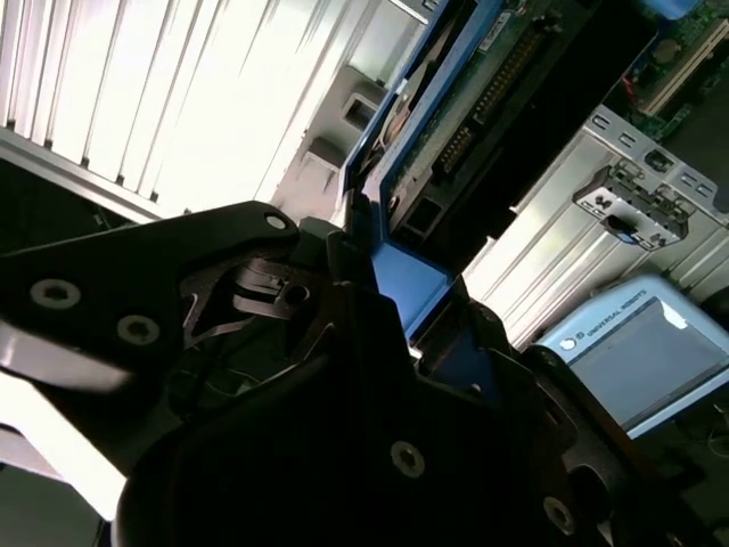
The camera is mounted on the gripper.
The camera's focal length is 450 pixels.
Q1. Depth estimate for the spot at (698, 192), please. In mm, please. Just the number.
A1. 298

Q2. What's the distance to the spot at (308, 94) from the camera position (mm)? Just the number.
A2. 441

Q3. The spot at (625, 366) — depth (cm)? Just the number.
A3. 56.5

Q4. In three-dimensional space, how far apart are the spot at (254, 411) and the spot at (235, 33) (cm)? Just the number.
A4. 43.5

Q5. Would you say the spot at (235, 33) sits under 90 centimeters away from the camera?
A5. yes

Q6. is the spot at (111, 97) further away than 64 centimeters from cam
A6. no

